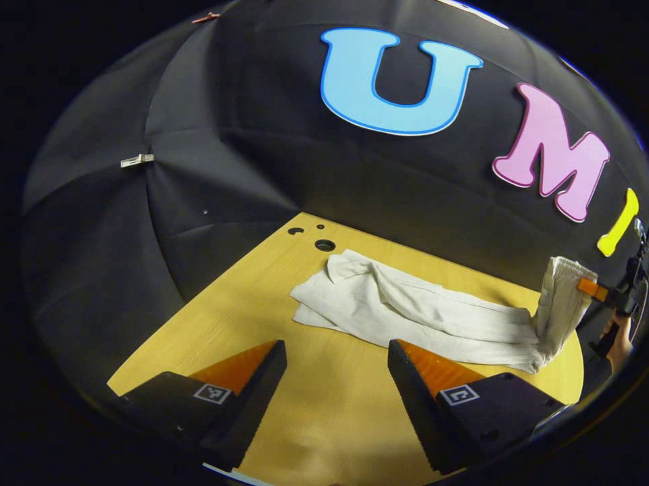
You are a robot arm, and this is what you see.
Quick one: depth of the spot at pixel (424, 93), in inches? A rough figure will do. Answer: Approximately 11 in.
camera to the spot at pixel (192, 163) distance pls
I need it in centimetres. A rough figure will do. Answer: Roughly 48 cm.
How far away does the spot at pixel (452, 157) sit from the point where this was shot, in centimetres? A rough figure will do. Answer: Its depth is about 35 cm.
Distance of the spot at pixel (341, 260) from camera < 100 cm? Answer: Yep
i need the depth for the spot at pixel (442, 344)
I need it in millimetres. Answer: It's about 303 mm away.
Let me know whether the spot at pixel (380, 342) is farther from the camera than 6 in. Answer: Yep
